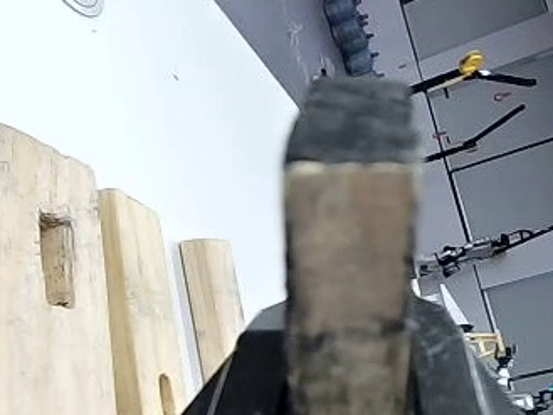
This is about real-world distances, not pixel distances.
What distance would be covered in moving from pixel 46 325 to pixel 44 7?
188mm

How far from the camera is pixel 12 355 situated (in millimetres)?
181

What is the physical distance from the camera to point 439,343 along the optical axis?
65 millimetres

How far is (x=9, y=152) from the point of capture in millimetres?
214

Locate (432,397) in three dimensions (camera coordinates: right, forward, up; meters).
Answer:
(0.018, 0.056, -0.022)

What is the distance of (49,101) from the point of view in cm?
28.7

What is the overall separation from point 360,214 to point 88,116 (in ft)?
0.939

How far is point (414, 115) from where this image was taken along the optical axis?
0.196 feet

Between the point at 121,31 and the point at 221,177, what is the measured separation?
12.2cm

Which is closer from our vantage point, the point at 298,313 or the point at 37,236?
the point at 298,313

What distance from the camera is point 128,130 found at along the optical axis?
0.342 m

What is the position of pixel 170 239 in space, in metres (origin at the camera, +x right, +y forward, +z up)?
(-0.066, 0.342, -0.022)

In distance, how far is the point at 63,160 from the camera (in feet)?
0.782

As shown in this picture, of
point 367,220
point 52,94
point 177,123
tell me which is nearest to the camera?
point 367,220

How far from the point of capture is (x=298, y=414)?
0.059m

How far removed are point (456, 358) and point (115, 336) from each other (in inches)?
8.34

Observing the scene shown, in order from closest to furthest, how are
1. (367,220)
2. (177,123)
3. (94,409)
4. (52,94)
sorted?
(367,220) < (94,409) < (52,94) < (177,123)

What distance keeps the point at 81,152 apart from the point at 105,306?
102 millimetres

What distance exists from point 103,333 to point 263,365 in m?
0.170

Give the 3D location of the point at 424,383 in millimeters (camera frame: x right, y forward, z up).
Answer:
(18, 58, -21)

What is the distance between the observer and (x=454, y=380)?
58 mm

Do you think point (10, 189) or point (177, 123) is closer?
point (10, 189)

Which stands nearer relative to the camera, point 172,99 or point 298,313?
point 298,313
